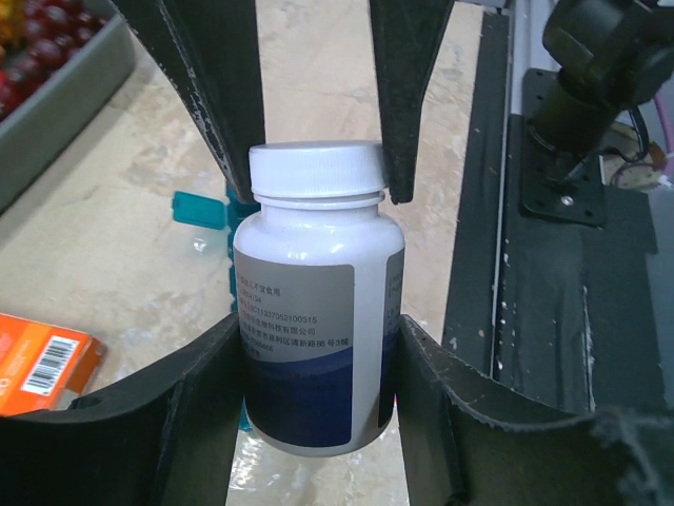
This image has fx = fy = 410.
Operator: Judging by the image, how wide do you think the white bottle at (316, 264) is?
Robot: 4.7 centimeters.
Operator: Quick question, how long is the white bottle at (316, 264)?
Robot: 8.8 centimeters.
